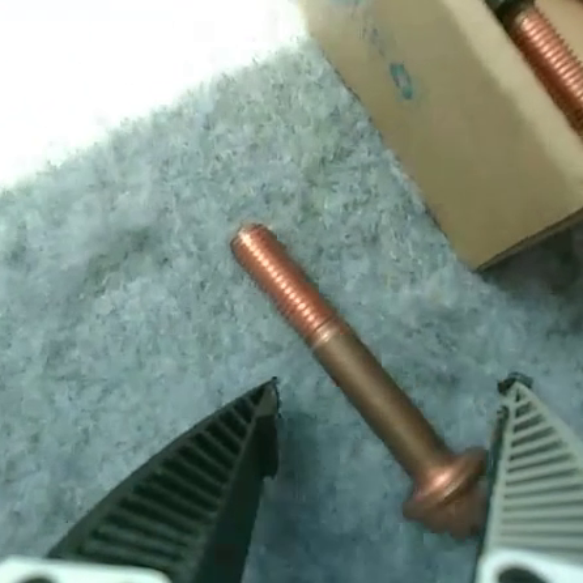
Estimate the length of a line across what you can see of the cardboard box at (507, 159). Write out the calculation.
Actual size ≈ 3.9 cm
Edge pixels: (507, 37), (507, 254)
Size in pixels = 254 - 37 = 217 px
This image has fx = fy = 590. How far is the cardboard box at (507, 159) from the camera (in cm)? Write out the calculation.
Distance = focal length * actual size / size in pixels = 590 * 3.9 / 217 = 10.6 cm
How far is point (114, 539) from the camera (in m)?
0.087
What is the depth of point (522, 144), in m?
0.090
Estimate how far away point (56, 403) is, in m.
0.126
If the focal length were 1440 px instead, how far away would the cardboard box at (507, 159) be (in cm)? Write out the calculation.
Distance = focal length * actual size / size in pixels = 1440 * 3.9 / 217 = 25.9 cm
